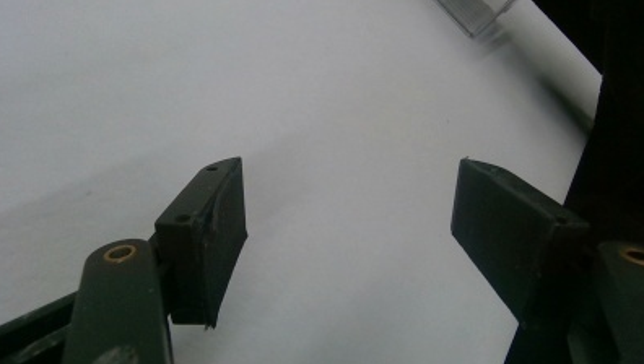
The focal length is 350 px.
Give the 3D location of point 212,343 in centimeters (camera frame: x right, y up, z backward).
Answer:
(-4.1, -6.0, -13.1)

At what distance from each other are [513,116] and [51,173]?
33.8 centimetres

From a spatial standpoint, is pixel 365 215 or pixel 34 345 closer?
pixel 34 345

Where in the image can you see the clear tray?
(477, 4)

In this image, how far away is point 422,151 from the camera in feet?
0.78

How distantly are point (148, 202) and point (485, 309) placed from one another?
0.19 meters

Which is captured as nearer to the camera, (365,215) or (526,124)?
(365,215)

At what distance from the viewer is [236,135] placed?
0.570ft

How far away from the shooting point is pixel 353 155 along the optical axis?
0.21 metres

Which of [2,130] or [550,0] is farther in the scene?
[550,0]

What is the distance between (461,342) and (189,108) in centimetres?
18.2

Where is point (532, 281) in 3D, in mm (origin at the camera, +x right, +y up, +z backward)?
(45, -21, -76)

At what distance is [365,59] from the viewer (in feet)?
0.82

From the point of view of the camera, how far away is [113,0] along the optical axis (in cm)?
17.2

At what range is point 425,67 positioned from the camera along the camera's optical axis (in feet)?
0.93

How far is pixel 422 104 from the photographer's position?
0.853 feet

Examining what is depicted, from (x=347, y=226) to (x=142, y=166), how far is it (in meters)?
0.10

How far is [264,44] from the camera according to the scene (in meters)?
0.21
